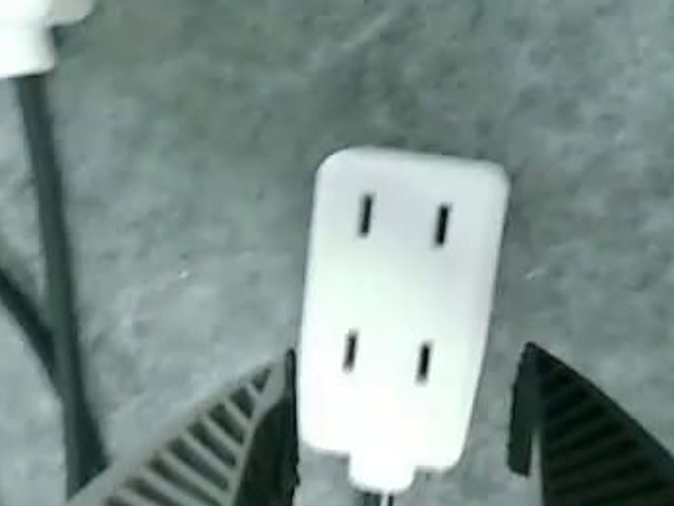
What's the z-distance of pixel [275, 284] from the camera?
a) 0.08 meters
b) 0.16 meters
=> b
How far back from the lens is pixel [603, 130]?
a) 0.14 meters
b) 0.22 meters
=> a
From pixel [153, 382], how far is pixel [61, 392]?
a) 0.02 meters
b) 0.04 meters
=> a
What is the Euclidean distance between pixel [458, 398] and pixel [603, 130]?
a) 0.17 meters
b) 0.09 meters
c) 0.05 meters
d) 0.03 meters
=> c
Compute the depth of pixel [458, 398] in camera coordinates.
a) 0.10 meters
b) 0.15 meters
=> b
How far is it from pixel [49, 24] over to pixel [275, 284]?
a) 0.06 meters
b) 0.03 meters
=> a
